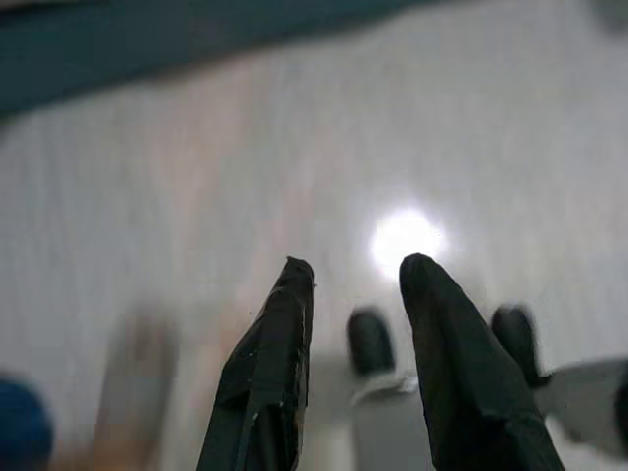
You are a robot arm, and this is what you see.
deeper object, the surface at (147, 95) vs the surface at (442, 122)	The surface at (147, 95).
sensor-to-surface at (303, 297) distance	9 cm.
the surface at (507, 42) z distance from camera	81 cm.
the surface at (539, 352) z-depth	60 cm.
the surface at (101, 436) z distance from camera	62 cm.
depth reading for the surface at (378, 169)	67 cm.
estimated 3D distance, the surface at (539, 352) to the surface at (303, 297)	63 cm.
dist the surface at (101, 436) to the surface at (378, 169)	61 cm.
